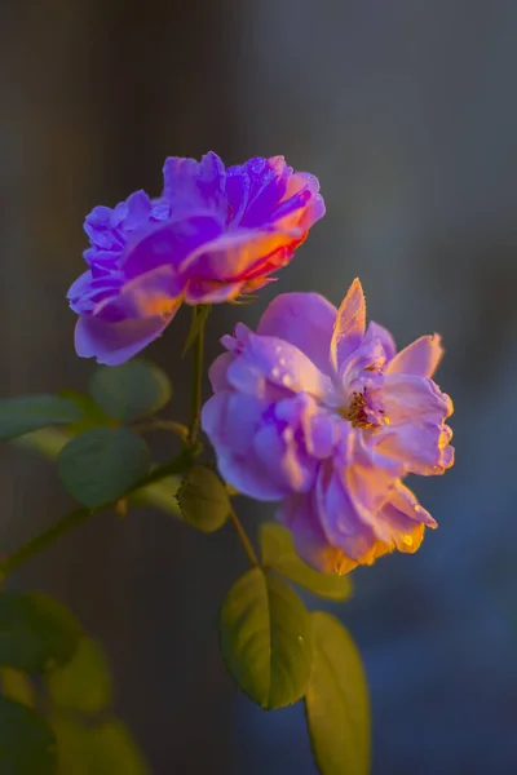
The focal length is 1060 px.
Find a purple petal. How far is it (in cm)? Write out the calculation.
Location: (241, 253)
Edge pixels: (181, 269), (299, 238)
Size in pixels = √((299 − 181)² + (269 − 238)²) = 122 px
Actual size ≈ 2.6 cm
Distance = focal length × actual size ÷ size in pixels = 1060 × 2.6 ÷ 122 = 22.6 cm
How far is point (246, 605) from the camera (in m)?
0.28
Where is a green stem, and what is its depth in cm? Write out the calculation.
Location: (197, 380)
Edge pixels: (193, 443), (200, 310)
Size in pixels = √((200 − 193)² + (443 − 310)²) = 133 px
Actual size ≈ 3.4 cm
Distance = focal length × actual size ÷ size in pixels = 1060 × 3.4 ÷ 133 = 27.1 cm
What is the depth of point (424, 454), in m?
0.25
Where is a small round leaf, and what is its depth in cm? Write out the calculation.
Location: (266, 640)
Edge pixels: (252, 568), (281, 707)
Size in pixels = √((281 − 252)² + (707 − 568)²) = 142 px
Actual size ≈ 3.5 cm
Distance = focal length × actual size ÷ size in pixels = 1060 × 3.5 ÷ 142 = 26.1 cm
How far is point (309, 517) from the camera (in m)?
0.24
